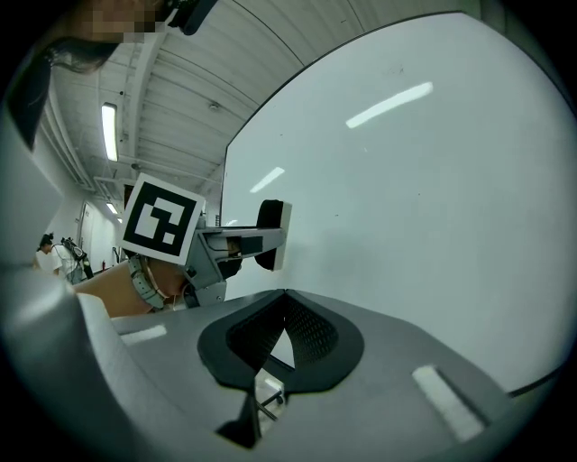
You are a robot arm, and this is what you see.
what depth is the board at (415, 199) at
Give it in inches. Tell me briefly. Relative to the camera, the board at (415, 199) sits at a depth of 5.5 inches.
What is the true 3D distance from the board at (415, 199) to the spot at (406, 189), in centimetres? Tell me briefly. The distance from the board at (415, 199) to the spot at (406, 189) is 1.9 centimetres.
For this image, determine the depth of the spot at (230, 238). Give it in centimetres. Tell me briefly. The spot at (230, 238) is at a depth of 13.9 centimetres.
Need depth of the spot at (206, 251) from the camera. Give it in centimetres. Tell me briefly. The estimated depth of the spot at (206, 251) from the camera is 11.4 centimetres.
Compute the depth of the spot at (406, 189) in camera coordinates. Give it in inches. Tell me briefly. Seen from the camera, the spot at (406, 189) lies at a depth of 5.8 inches.
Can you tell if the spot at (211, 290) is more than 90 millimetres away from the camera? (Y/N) Y.
